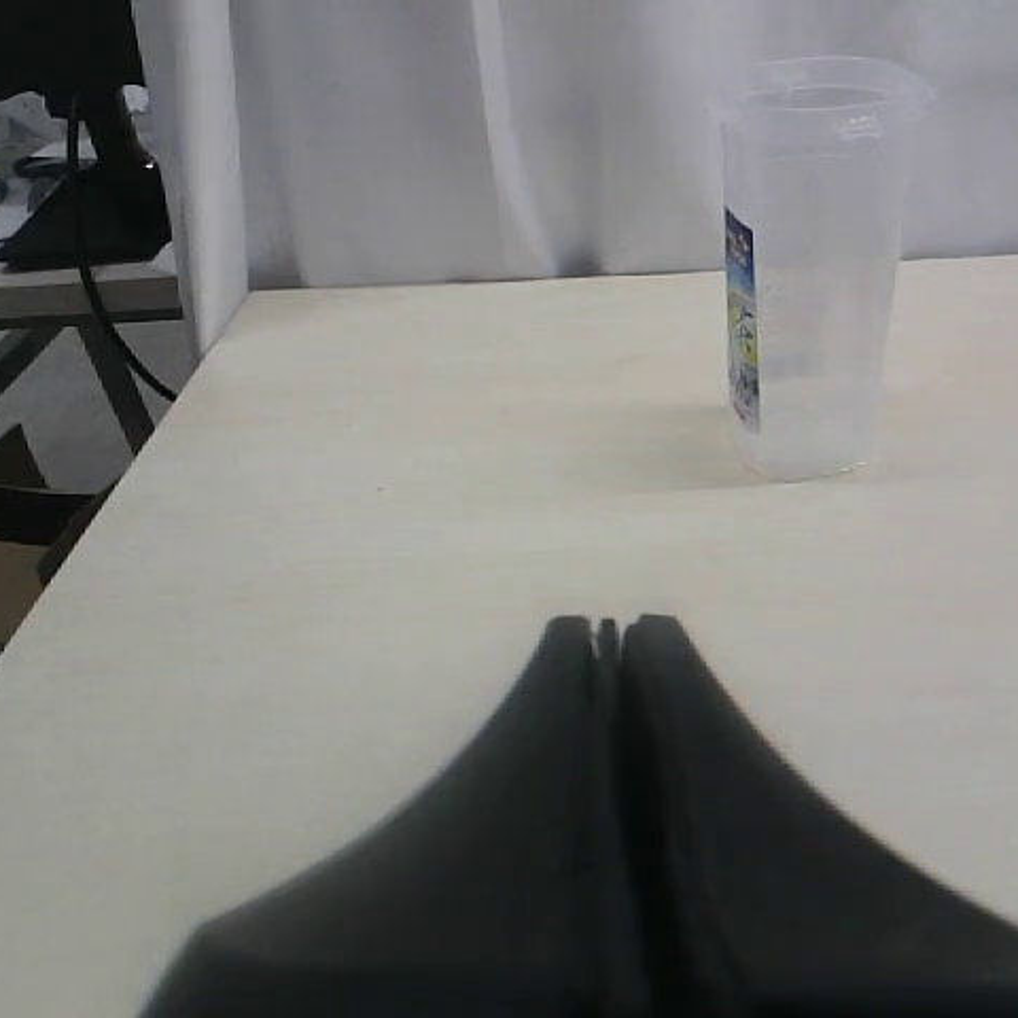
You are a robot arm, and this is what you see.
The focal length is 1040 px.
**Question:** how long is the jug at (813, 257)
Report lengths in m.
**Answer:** I make the jug at (813, 257) about 0.183 meters.

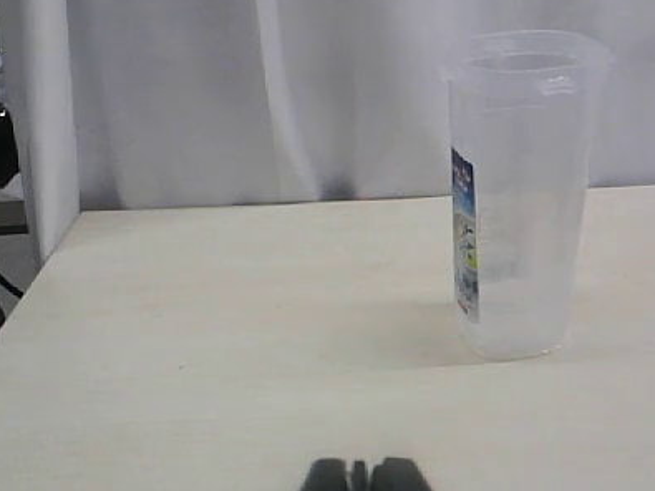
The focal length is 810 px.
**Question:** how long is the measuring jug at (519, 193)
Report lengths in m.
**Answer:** I make the measuring jug at (519, 193) about 0.181 meters.

